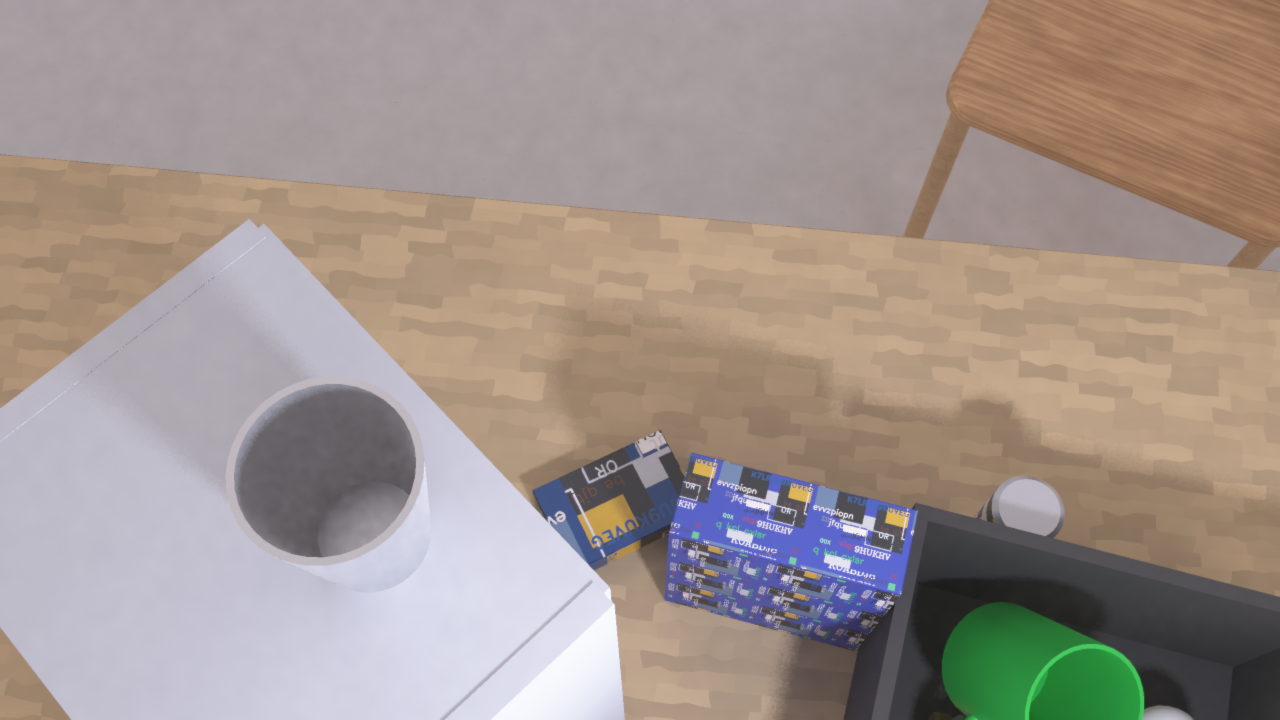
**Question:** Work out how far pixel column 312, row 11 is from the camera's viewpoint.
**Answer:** About 2.21 metres.

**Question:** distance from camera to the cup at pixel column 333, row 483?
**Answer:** About 0.56 metres.

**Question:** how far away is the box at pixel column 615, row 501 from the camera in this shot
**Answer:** About 1.10 metres.

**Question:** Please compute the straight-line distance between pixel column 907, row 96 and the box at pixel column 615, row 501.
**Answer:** About 1.26 metres.

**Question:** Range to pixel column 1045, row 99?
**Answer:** About 1.60 metres.

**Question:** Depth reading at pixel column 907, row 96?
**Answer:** About 2.15 metres.

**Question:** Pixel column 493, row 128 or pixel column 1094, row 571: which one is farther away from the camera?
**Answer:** Pixel column 493, row 128.

